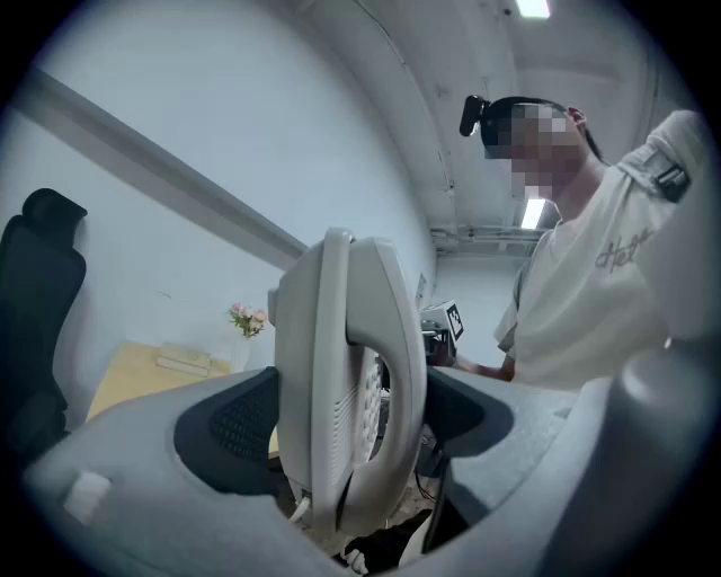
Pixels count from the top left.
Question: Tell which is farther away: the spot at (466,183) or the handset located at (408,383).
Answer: the spot at (466,183)

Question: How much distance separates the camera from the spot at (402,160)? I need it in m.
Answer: 1.709 m

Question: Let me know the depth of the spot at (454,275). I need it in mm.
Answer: 2990 mm

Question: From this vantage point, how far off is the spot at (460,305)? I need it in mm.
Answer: 2746 mm

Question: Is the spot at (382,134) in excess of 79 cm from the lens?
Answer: yes

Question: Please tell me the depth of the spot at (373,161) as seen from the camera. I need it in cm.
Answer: 128.0 cm

